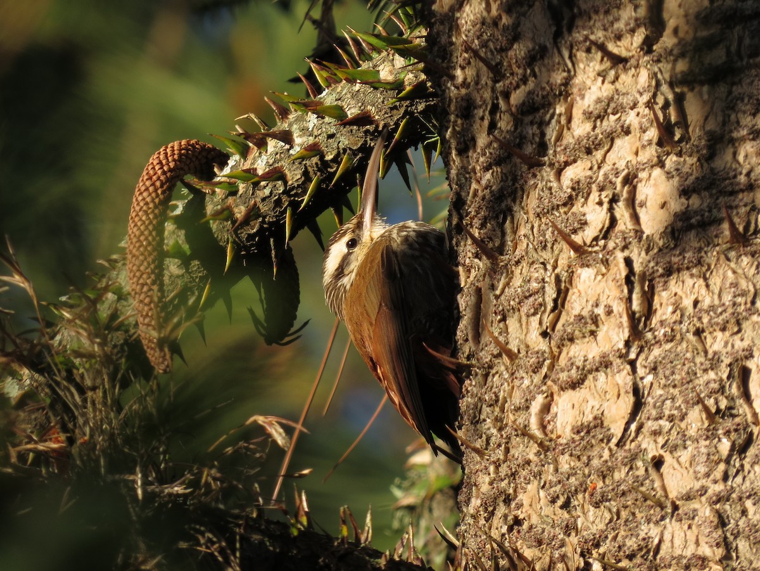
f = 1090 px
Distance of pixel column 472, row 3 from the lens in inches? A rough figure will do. 14 inches.
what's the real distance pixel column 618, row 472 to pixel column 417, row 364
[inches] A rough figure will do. 6 inches.
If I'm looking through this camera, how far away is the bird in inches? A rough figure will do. 18 inches.
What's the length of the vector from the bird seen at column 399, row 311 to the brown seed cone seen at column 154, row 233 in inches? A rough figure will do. 4 inches.
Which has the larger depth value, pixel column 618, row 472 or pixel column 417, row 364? Pixel column 417, row 364.
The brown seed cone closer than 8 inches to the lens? No.
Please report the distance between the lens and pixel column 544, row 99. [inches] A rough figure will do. 13 inches.
